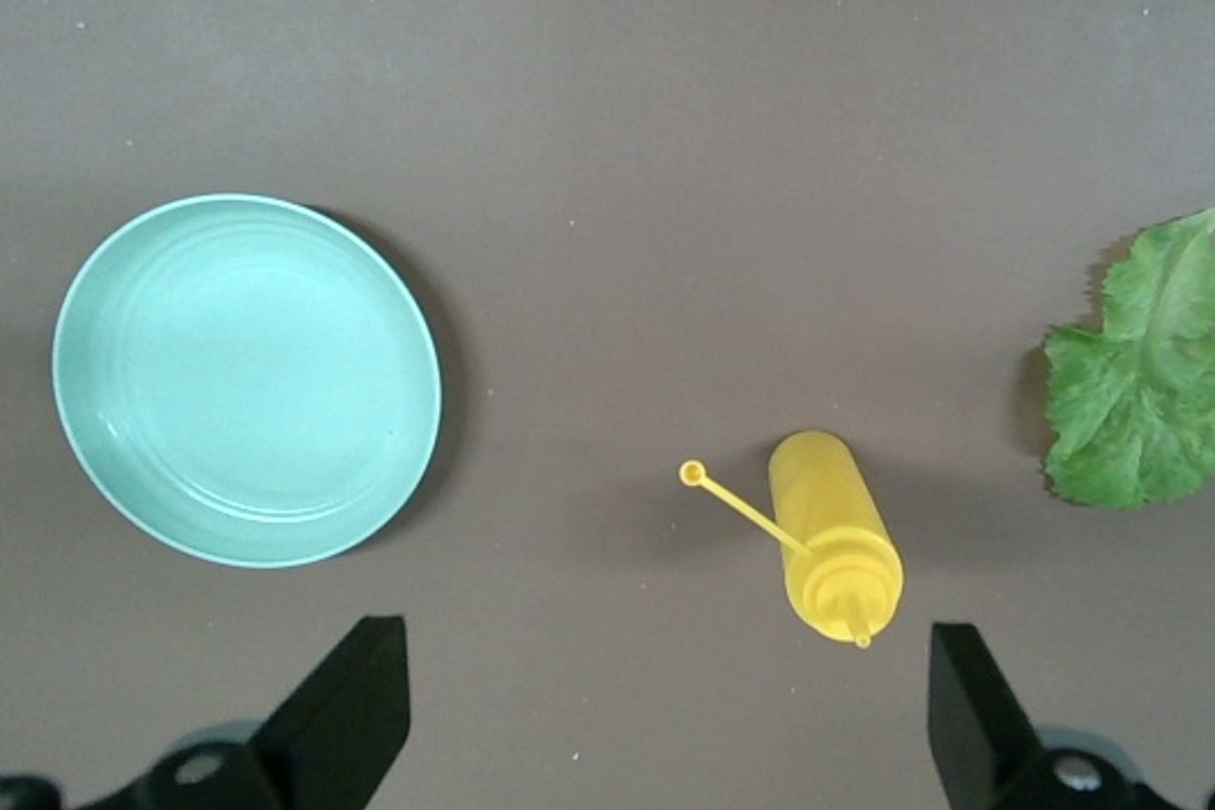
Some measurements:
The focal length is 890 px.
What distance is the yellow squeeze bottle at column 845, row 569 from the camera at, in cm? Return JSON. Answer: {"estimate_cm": 34.9}
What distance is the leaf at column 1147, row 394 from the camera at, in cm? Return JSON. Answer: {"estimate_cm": 47.5}
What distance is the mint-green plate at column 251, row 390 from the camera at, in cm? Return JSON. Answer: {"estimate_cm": 47.7}
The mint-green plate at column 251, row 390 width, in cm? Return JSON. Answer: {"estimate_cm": 19.8}
